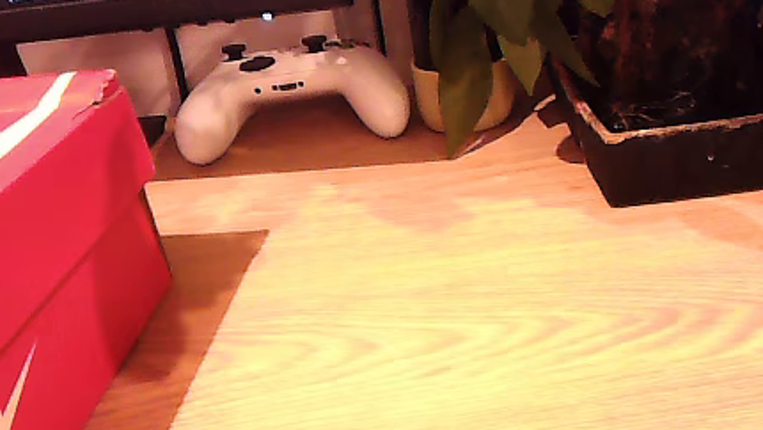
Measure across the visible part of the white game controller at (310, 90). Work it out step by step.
Real span ≈ 14.6 cm
Endpoints: (181, 109), (397, 79)
Span in pixels = √((397 - 181)² + (109 - 79)²) = 218 px
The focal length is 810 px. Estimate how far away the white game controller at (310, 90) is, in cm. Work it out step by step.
Distance = focal length × real span / span in pixels = 810 × 14.6 / 218 = 54.2 cm
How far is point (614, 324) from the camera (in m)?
0.35
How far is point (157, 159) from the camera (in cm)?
57.2
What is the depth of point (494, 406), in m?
0.32
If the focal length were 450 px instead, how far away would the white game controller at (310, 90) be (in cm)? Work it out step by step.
Distance = focal length × real span / span in pixels = 450 × 14.6 / 218 = 30.1 cm
